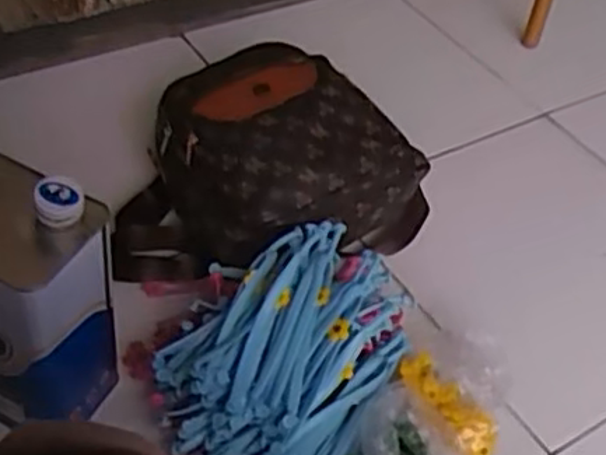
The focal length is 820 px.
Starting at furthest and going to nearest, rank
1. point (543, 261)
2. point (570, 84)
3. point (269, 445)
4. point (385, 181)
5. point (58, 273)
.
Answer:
point (570, 84) > point (543, 261) > point (385, 181) > point (269, 445) > point (58, 273)

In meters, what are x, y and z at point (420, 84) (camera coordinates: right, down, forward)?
(0.164, -0.200, 1.141)

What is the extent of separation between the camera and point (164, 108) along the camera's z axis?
3.082ft

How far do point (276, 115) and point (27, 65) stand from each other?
0.404 metres

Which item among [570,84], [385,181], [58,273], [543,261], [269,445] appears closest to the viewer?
[58,273]

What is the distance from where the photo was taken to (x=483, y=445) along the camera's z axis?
2.620 ft

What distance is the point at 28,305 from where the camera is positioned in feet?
1.968

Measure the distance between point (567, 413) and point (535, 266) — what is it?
19.7 centimetres

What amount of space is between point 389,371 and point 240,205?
0.731 feet

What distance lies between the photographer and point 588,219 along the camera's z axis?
106.1 centimetres

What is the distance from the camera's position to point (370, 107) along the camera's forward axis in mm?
909

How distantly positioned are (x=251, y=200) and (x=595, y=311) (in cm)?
42.5

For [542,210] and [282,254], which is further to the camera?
[542,210]

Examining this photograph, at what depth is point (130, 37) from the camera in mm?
1133

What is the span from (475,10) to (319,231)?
2.568 feet

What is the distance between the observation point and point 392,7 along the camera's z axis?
4.094 ft

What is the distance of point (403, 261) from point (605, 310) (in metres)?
0.238

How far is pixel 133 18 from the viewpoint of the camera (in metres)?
1.125

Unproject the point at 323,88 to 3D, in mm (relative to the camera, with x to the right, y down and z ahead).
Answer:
(23, -154, 900)

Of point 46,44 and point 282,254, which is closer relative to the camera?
point 282,254

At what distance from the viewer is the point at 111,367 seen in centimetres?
79.1

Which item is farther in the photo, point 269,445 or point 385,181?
point 385,181

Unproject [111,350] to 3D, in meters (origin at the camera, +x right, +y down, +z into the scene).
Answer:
(-0.182, 0.116, 0.775)
